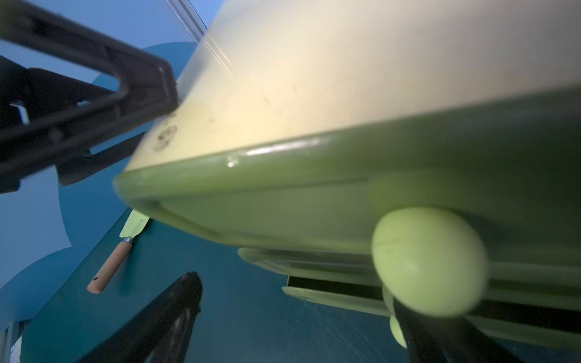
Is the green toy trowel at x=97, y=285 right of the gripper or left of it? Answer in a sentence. In this image, the green toy trowel at x=97, y=285 sits on the gripper's left.
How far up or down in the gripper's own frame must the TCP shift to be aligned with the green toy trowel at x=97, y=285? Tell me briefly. Move the gripper 222 mm down.
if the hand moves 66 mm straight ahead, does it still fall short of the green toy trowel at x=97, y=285 yes
